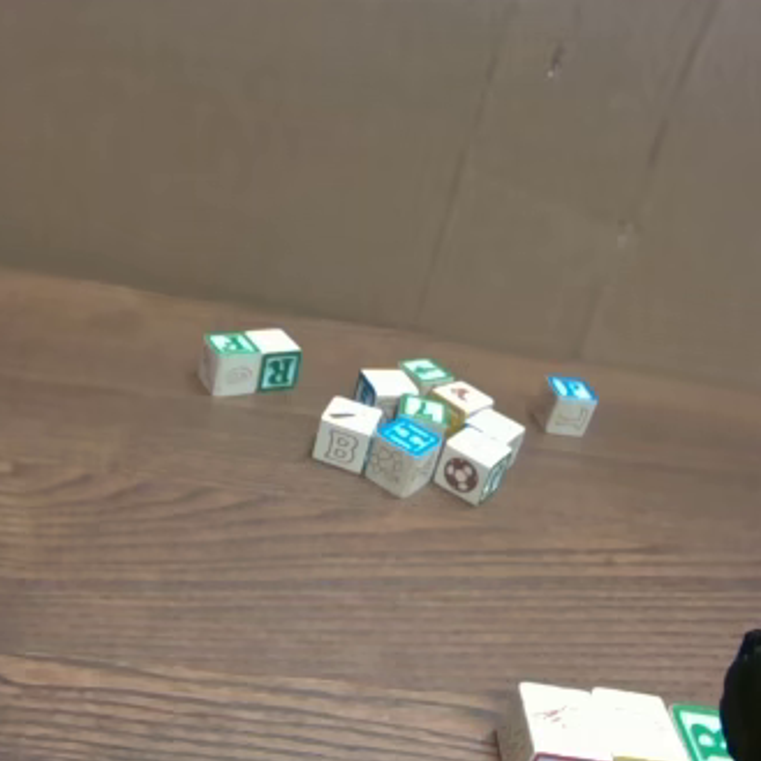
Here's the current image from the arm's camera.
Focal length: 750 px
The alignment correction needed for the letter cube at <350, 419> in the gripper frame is 1.5 cm to the right and 12.7 cm down.
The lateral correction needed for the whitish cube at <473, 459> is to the right.
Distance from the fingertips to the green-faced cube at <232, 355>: 39.0 cm.
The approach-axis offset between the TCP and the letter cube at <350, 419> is 31.7 cm.
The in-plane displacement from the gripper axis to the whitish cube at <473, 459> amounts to 8.4 cm to the right and 14.2 cm down.
